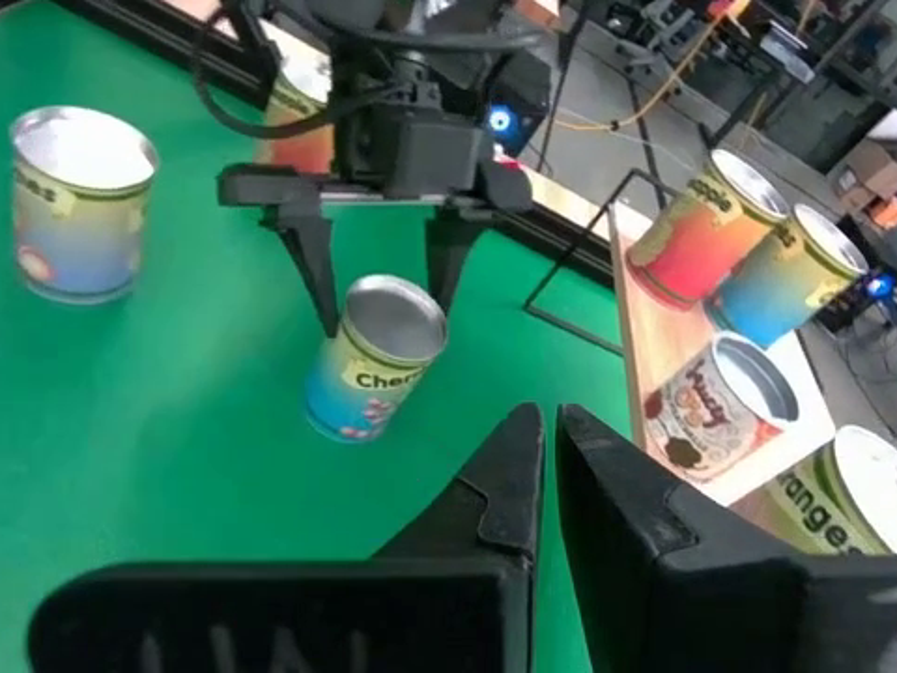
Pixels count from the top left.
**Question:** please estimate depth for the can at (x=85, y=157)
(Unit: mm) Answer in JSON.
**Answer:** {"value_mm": 334}

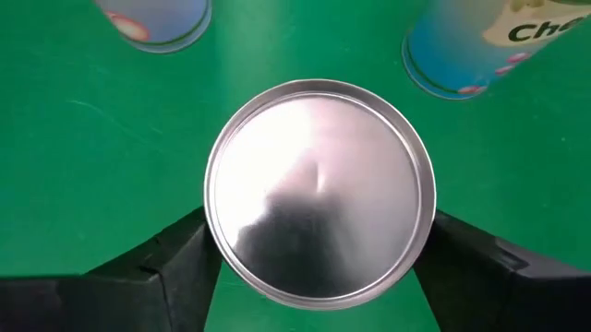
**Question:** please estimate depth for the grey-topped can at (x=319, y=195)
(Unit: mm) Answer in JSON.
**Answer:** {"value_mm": 88}

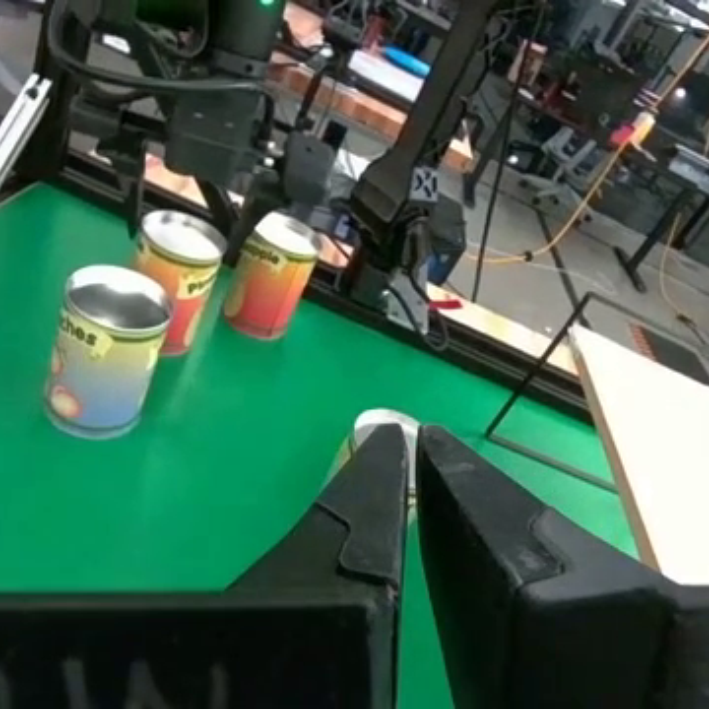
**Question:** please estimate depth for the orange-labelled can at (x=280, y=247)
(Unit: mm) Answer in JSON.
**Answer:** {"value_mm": 579}

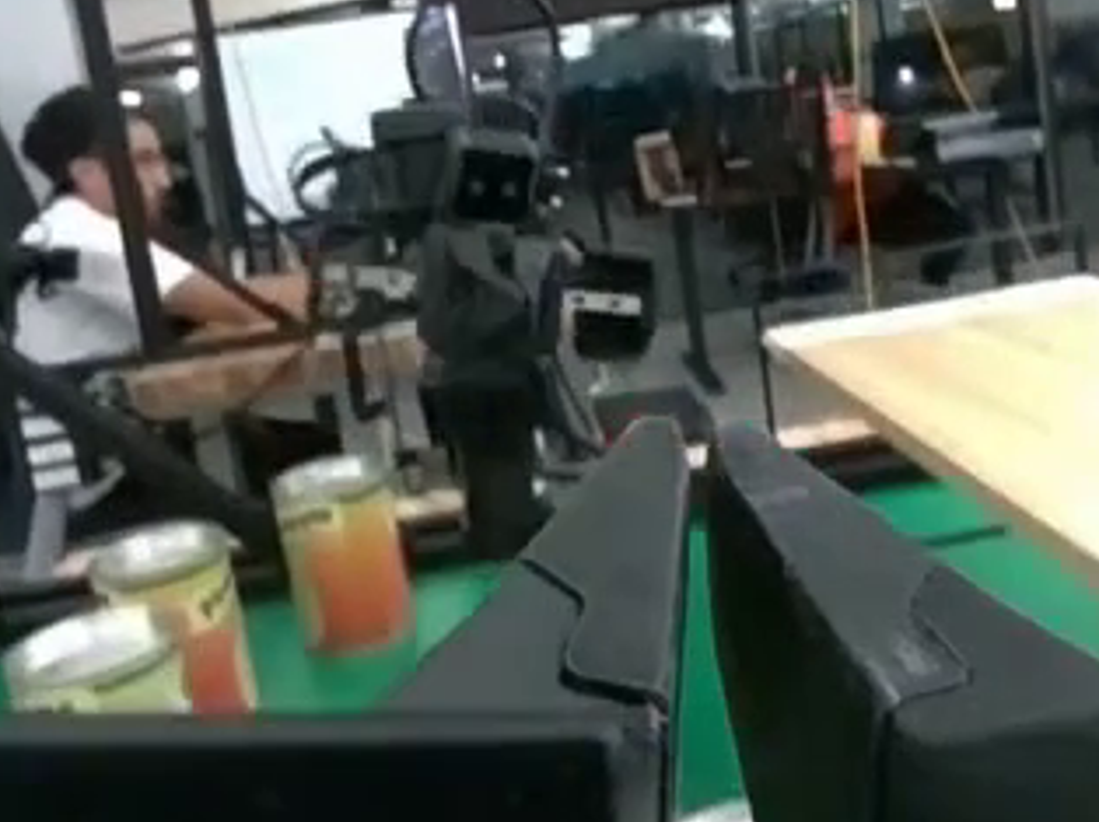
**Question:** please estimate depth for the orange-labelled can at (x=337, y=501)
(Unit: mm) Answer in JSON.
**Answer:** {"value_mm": 663}

